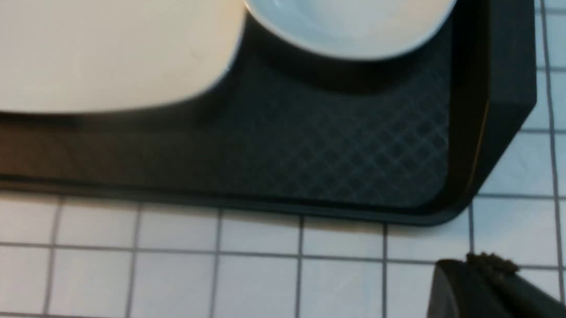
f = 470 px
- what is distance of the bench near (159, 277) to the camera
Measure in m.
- 0.278 m.
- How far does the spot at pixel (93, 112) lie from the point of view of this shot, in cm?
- Somewhere near 29.3 cm.
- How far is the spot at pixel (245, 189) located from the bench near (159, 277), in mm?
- Approximately 72 mm.
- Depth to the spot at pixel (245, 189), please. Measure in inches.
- Looks like 11.3 in.
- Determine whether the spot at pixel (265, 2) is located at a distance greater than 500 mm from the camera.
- no
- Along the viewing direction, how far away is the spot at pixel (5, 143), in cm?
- 30.3 cm, roughly.
